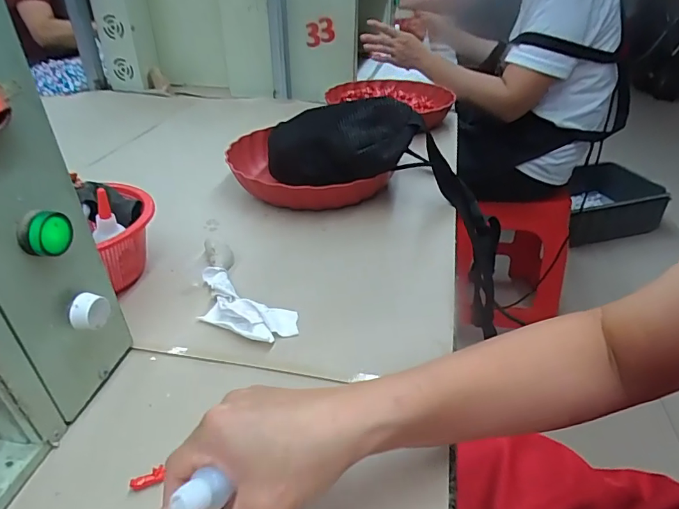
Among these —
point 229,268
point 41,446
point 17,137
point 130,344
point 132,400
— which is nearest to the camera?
point 17,137

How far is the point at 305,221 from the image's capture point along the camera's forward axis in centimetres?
58.8

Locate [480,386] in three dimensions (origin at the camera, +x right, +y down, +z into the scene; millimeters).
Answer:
(86, 80, 282)

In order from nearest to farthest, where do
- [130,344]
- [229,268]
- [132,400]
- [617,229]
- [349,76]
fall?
[132,400] → [130,344] → [229,268] → [349,76] → [617,229]

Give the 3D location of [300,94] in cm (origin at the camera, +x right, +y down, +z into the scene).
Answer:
(-8.9, -36.4, 105.4)

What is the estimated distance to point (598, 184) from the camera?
1.985m

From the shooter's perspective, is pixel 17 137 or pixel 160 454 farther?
pixel 160 454

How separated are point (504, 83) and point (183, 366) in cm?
86.9

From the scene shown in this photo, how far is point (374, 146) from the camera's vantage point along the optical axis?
0.549 meters

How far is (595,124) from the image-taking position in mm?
1014

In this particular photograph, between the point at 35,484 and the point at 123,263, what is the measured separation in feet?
0.695

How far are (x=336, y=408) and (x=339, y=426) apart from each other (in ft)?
0.033

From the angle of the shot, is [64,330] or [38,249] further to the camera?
[64,330]

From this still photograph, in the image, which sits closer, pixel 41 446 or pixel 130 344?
pixel 41 446

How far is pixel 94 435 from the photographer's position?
1.083ft

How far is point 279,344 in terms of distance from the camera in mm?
403

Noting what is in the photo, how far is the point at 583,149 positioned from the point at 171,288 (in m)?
0.964

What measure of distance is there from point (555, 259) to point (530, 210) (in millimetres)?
150

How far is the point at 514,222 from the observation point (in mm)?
1169

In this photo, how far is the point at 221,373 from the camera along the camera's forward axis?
376mm

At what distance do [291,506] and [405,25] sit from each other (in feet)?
5.293

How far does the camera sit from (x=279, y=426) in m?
0.245

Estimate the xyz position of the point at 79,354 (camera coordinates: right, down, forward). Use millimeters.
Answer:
(-191, 74, 341)
